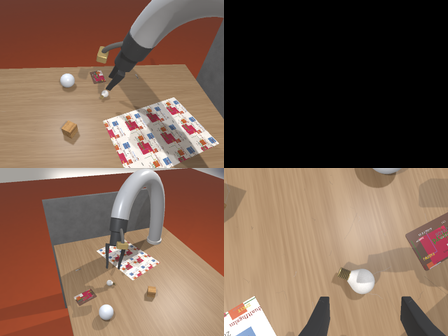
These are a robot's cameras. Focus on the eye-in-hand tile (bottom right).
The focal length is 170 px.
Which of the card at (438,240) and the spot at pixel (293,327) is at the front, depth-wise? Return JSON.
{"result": "spot at pixel (293,327)"}
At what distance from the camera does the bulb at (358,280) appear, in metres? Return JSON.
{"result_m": 0.177}
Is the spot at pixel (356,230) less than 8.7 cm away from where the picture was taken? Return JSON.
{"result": false}
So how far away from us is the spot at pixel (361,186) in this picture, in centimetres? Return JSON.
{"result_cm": 22.7}
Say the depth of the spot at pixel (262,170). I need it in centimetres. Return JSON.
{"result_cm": 21.8}
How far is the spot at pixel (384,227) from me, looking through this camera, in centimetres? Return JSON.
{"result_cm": 21.9}
